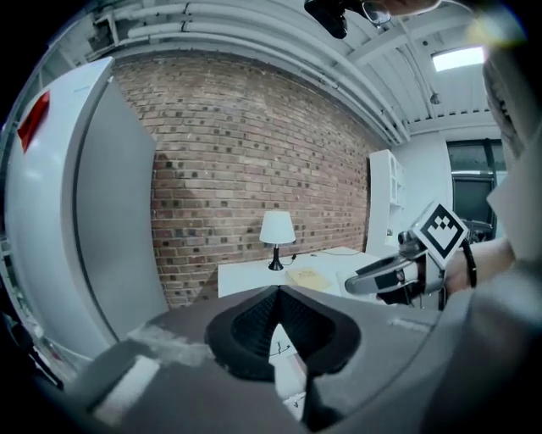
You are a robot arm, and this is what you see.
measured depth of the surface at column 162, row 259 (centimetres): 62
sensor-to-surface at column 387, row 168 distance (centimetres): 112
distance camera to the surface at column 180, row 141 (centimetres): 60
